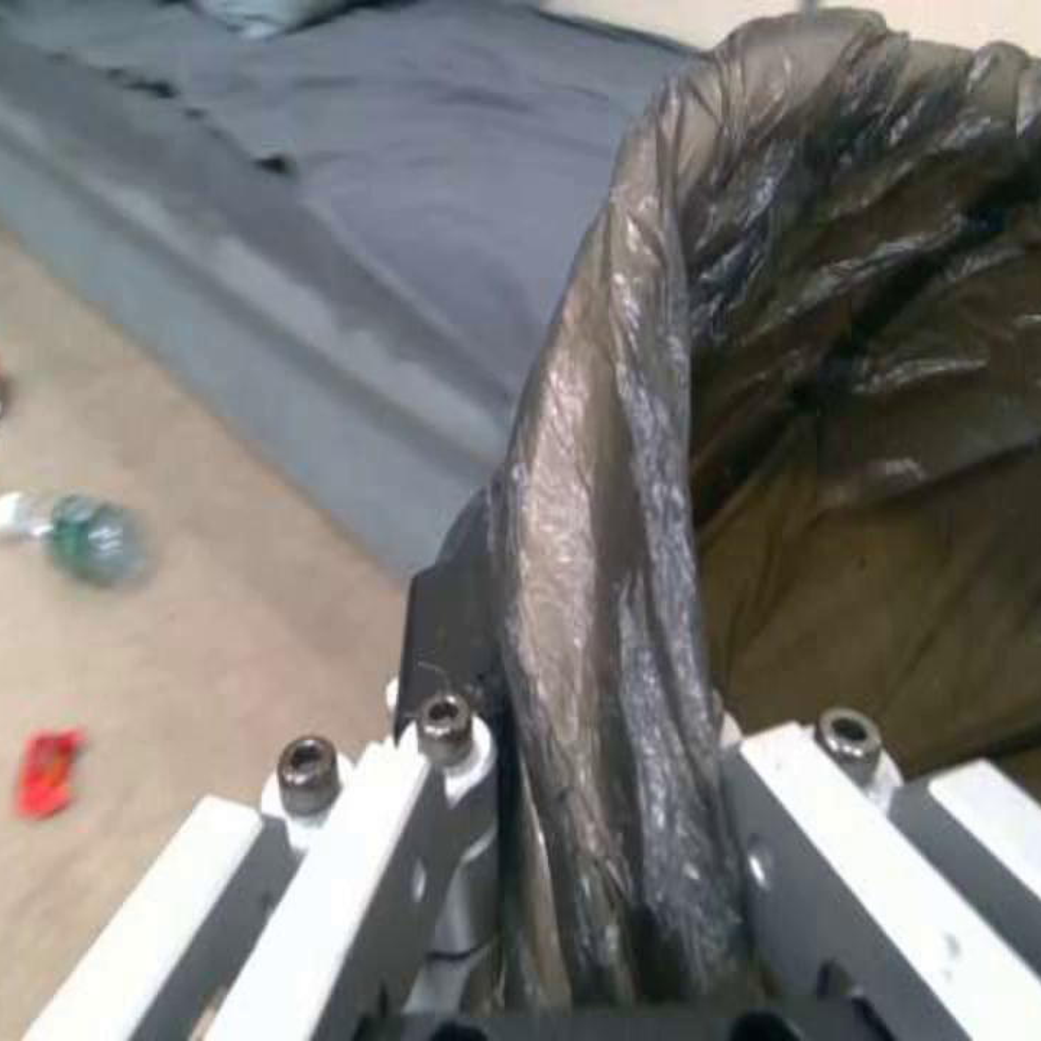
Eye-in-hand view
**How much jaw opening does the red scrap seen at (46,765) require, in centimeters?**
4.3 cm

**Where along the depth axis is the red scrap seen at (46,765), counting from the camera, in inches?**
22.5 in

